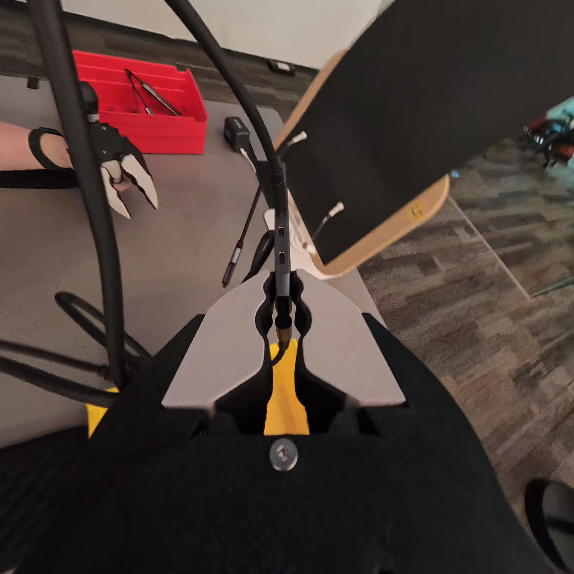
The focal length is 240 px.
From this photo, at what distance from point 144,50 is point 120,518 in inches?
121.63

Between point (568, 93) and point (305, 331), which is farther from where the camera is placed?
point (568, 93)

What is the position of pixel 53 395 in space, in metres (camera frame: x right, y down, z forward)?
(-0.341, 0.158, 0.352)

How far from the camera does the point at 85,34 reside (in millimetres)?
1888

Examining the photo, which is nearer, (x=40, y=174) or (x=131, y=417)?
(x=131, y=417)

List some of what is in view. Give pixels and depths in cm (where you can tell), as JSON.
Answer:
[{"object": "hub", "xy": [282, 248], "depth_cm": 12.8}, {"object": "red tray", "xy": [149, 105]}, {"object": "loose usb-c cable", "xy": [236, 251]}, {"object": "small black adapter", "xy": [236, 132], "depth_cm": 65.2}, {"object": "thick black cable", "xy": [223, 62]}]

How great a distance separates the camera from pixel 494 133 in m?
0.274

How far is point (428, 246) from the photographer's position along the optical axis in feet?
6.512

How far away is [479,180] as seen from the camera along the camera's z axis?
9.499ft

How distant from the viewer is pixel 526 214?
112.35 inches

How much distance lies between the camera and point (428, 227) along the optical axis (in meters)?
2.109

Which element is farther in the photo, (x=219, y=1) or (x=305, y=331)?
(x=219, y=1)

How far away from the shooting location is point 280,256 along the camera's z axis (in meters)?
0.129

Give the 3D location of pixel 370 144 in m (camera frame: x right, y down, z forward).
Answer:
(0.128, -0.218, 0.369)

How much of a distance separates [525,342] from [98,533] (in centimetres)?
254.7

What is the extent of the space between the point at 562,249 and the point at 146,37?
185.82 inches

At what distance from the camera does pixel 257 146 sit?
74.4cm

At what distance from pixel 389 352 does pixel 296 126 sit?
1.702 ft
